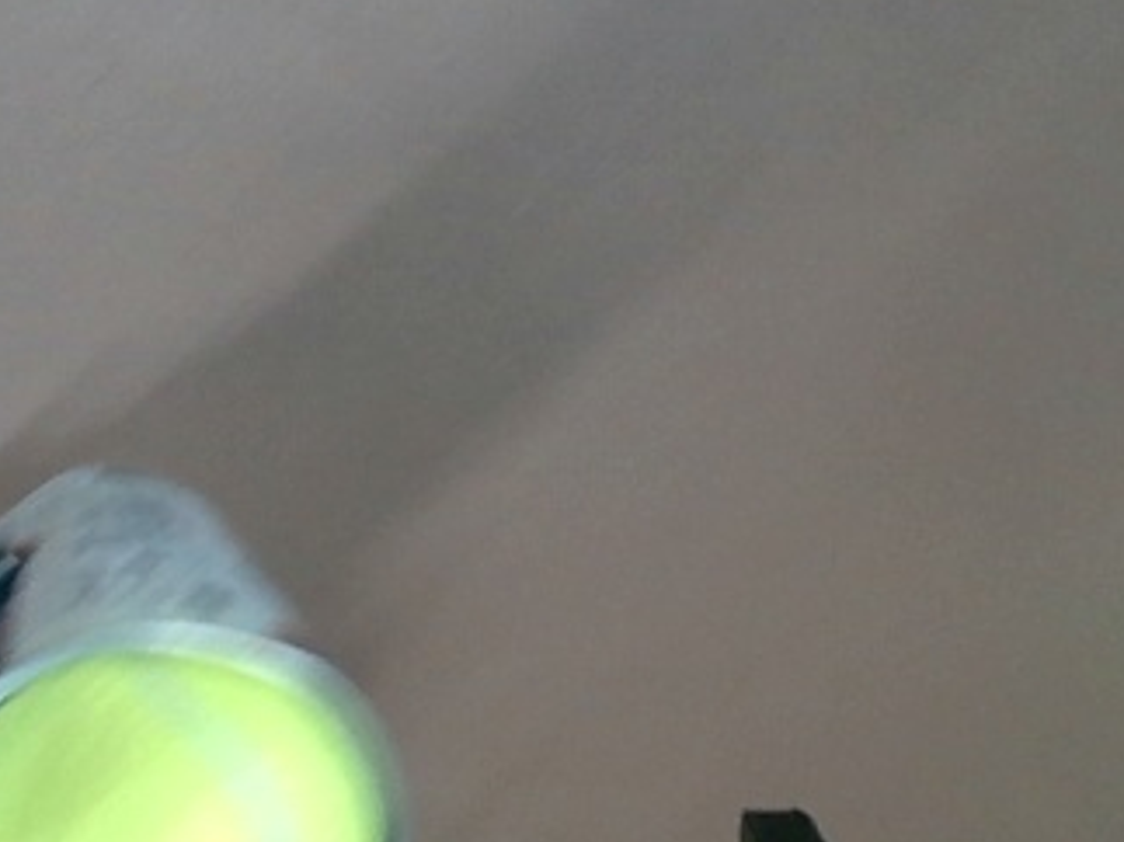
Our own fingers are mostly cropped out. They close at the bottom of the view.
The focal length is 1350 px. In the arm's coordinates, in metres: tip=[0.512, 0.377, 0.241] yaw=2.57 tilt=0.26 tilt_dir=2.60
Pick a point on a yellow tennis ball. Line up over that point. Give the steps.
Yellow tennis ball: pixel (161, 805)
Where the gripper would land: (268, 660)
Gap right in the image: about -0.019 m
Gap up in the image: about -0.023 m
Image right, in the arm's axes = (cos(yaw), sin(yaw)) = (cos(2.57), sin(2.57)) = (-0.841, 0.541)
Image up, in the arm's axes = (-sin(yaw), cos(yaw)) = (-0.541, -0.841)
Move = gap right * image right + gap up * image up = -0.019 * (-0.841, 0.541) + (-0.023) * (-0.541, -0.841) = (0.028, 0.009) m
Goal = tip + move = (0.512, 0.377) + (0.028, 0.009) = (0.540, 0.386) m
Distance to move = sqrt(0.028^2 + 0.009^2) = 0.029 m
Already lined up (within 0.02 m)? 0.029 >= 0.02, so no
